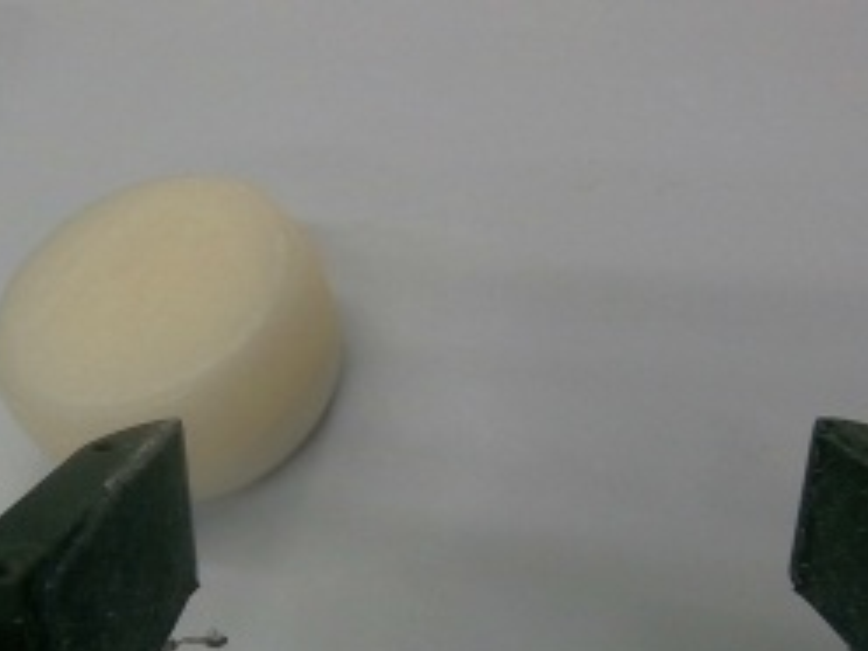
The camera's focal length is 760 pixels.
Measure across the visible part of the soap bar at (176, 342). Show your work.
Actual span ≈ 6.6 cm
Endpoints: (60, 226), (288, 454)
Span in the image = √((288 - 60)² + (454 - 226)²) = 322 px
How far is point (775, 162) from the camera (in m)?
0.17
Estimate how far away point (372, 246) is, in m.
0.19
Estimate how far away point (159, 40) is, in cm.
25.6
